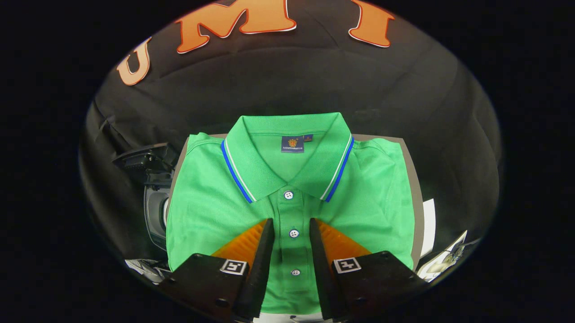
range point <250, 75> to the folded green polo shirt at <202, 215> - 511 mm
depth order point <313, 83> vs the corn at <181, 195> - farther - Corn not found
